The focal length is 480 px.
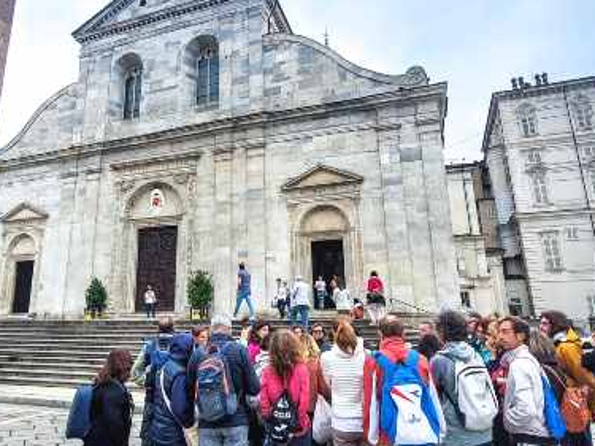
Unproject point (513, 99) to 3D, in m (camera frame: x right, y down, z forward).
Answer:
(14.61, -8.67, 34.80)

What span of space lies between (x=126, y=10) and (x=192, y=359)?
21584 millimetres

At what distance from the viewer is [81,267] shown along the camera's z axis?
58.4 feet

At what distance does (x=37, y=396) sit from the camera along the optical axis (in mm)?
9071

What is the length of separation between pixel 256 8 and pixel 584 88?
25212 mm

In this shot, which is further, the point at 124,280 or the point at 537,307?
the point at 537,307

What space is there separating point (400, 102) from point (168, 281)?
1041cm

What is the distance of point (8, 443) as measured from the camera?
6.03 meters

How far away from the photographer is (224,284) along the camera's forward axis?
1629cm

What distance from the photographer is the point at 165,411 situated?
3603 millimetres

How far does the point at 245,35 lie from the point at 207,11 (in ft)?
8.01

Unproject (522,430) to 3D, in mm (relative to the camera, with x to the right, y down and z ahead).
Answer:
(1478, 1387, 3469)

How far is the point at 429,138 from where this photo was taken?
15.7 m

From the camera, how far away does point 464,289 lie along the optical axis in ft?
88.2

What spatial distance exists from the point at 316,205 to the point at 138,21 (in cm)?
1207

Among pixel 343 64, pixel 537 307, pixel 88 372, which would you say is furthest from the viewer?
pixel 537 307

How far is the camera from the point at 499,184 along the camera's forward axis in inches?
1488

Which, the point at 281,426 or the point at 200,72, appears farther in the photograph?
the point at 200,72

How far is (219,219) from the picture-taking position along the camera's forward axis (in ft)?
55.4

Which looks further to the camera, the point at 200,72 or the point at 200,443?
the point at 200,72

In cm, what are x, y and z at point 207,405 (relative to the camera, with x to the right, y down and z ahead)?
(-68, 132, 345)

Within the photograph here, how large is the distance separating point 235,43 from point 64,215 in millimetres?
9970

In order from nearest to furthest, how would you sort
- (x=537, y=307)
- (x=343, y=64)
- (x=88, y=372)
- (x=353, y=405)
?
1. (x=353, y=405)
2. (x=88, y=372)
3. (x=343, y=64)
4. (x=537, y=307)
